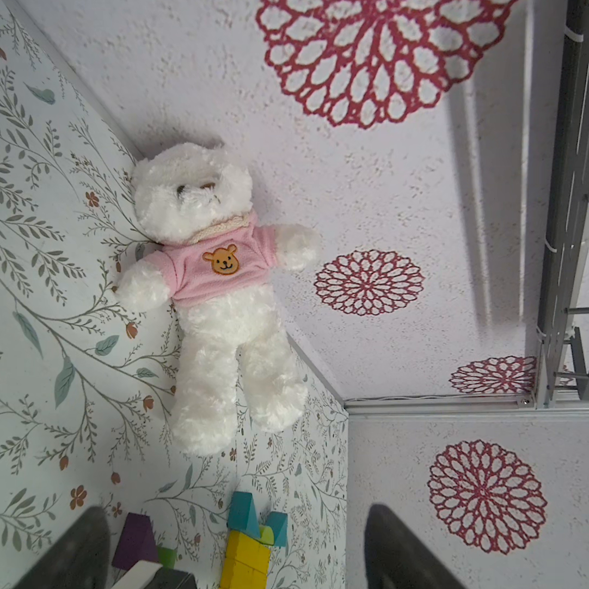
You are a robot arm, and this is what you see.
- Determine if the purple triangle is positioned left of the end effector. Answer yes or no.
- Yes.
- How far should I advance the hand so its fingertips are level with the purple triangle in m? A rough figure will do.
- 0.14 metres.
